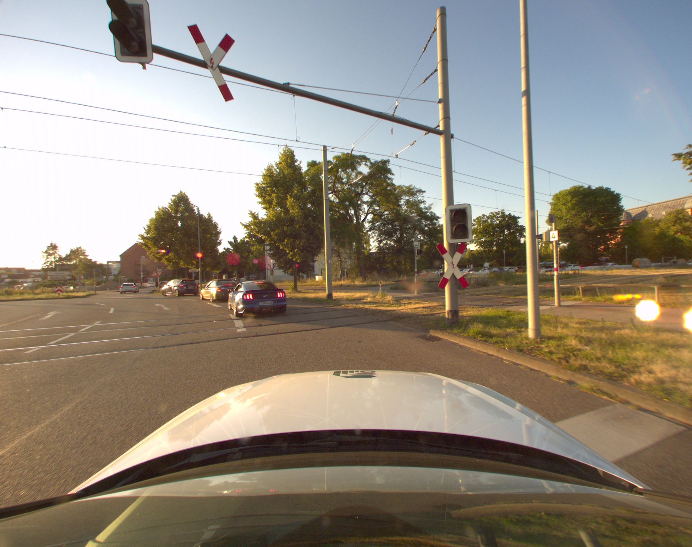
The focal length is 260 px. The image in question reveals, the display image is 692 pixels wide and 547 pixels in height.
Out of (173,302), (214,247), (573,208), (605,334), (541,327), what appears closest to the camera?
(605,334)

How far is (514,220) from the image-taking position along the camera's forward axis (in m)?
66.2

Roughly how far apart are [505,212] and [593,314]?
71.7 meters

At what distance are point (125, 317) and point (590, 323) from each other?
15.3m

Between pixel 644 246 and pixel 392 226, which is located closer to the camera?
pixel 392 226

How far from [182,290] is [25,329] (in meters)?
15.3

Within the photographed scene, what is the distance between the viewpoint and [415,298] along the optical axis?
14839 mm

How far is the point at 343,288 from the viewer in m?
24.5

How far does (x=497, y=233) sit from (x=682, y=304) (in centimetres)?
6602

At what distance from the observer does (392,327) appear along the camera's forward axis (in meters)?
7.11

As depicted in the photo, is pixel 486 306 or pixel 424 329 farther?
pixel 486 306

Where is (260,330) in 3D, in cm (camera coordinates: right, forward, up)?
(-253, 726, -162)

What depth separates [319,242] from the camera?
1954 cm

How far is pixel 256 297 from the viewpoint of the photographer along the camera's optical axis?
30.1 ft

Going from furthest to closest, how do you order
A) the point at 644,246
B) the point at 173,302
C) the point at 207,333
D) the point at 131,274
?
the point at 131,274, the point at 644,246, the point at 173,302, the point at 207,333

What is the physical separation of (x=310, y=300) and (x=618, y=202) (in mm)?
96791

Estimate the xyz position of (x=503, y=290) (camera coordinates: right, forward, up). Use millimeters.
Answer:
(10351, 17500, -1208)

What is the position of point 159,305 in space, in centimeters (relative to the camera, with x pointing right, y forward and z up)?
(-1106, 1495, -193)

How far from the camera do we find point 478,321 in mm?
6952

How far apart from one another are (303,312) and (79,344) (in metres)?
6.25

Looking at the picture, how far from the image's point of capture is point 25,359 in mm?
5106

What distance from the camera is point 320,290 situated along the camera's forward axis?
860 inches
